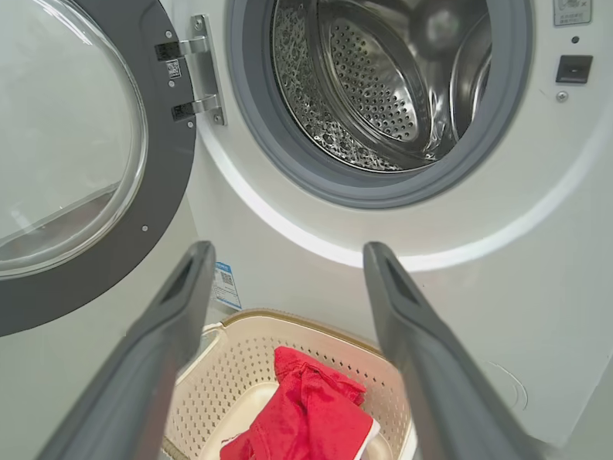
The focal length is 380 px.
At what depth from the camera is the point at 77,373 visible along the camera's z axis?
0.617 m

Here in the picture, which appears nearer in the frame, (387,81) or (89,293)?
(89,293)

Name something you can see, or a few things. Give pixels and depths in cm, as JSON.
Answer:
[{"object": "washing machine", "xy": [552, 287], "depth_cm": 37.1}]

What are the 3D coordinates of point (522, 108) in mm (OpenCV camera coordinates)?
(178, -101, 324)

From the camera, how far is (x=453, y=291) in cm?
42.8

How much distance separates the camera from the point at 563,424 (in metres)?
0.447

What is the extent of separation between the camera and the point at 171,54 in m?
0.414

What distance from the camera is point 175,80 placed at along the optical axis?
42.6 cm

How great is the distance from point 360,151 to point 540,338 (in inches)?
18.17

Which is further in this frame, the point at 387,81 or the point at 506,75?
the point at 387,81

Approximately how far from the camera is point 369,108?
2.498 ft

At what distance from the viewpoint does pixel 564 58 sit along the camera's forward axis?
29.1cm

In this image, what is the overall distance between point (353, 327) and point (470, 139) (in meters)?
0.301

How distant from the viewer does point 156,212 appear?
456mm

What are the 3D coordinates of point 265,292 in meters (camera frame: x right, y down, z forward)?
(-0.066, 0.101, 0.612)

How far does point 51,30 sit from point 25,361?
1.995 ft

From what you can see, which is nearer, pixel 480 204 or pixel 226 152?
pixel 480 204

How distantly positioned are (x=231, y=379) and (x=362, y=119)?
0.543 m
